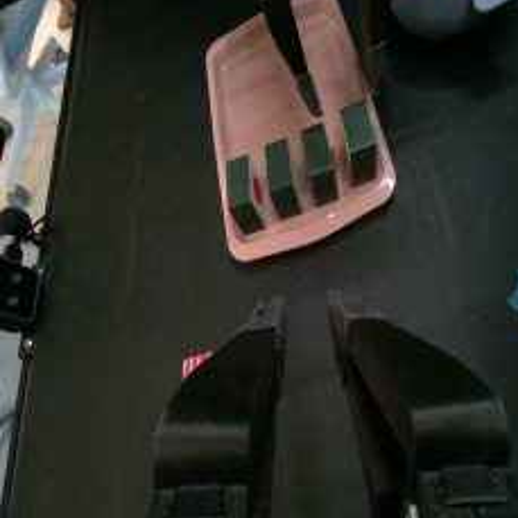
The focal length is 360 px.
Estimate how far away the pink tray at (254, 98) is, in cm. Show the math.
True size ≈ 22.3 cm
Edge pixels: (251, 20), (320, 235)
Size in pixels = √((320 − 251)² + (235 − 20)²) = 226 px
Depth = focal length × true size / size in pixels = 360 × 22.3 / 226 = 35.5 cm
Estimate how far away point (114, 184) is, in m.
0.39
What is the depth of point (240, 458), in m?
0.07
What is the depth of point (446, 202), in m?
0.29
